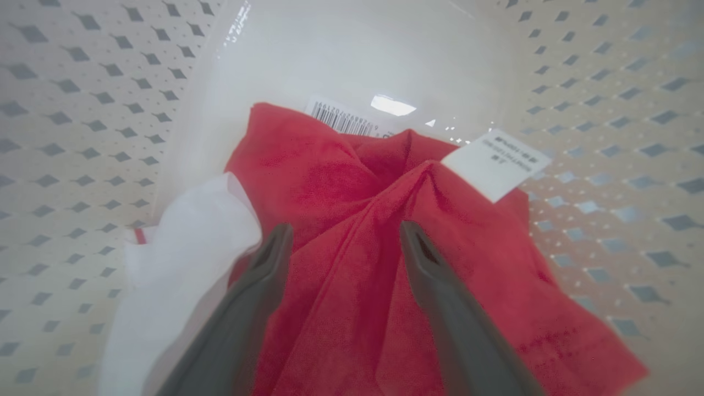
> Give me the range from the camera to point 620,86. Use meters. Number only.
0.096
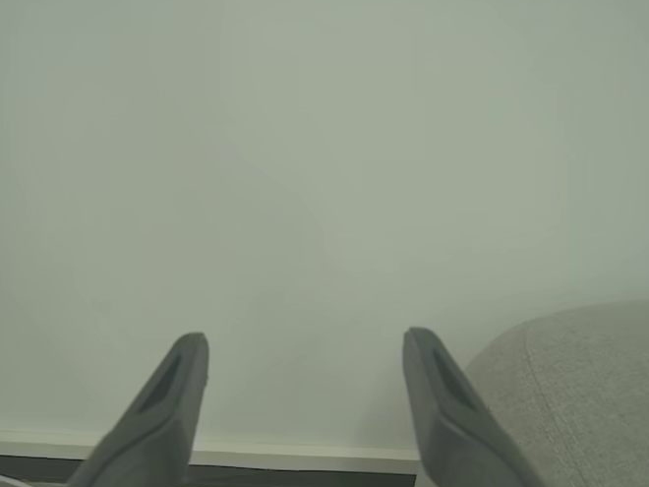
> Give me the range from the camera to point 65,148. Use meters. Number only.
0.389
